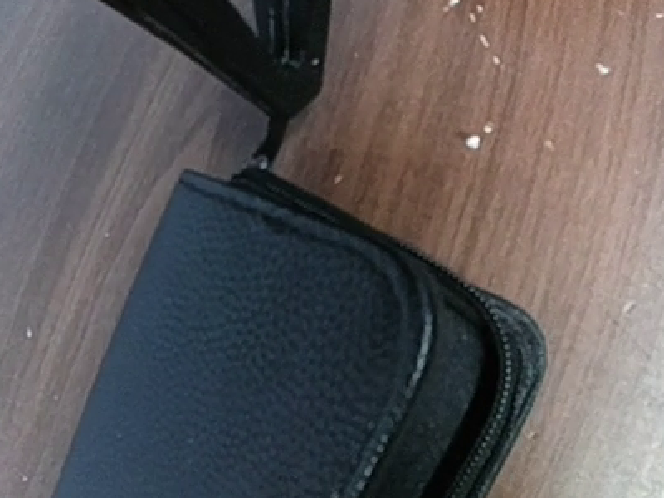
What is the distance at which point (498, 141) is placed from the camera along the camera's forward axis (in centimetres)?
14.6

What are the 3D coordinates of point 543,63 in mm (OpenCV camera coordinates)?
(61, -53, 147)

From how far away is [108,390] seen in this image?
0.432 ft

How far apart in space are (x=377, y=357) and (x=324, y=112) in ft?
0.335

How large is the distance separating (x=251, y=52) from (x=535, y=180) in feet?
0.258

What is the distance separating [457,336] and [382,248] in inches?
0.71

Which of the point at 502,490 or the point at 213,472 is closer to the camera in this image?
the point at 213,472

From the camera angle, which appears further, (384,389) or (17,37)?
(17,37)

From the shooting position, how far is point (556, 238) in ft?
0.446

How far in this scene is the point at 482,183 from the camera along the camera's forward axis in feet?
0.477

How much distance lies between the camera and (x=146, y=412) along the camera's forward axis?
0.386 feet

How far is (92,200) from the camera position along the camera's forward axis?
18.8 cm

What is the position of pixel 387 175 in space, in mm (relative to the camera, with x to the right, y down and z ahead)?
(16, -20, 154)

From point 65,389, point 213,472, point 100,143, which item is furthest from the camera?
point 100,143

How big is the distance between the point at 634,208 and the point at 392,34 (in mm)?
87

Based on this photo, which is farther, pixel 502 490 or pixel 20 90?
pixel 20 90

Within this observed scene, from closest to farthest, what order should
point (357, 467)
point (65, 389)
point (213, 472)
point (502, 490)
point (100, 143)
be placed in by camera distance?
point (357, 467) < point (213, 472) < point (502, 490) < point (65, 389) < point (100, 143)

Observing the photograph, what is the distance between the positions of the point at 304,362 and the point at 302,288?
0.013 meters

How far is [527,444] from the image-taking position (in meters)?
0.126

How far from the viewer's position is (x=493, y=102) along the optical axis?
0.149 metres

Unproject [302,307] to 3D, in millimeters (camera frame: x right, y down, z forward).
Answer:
(-5, 10, 95)

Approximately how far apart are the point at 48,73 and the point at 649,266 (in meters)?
0.236

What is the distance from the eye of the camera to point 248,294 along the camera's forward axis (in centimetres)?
10.5
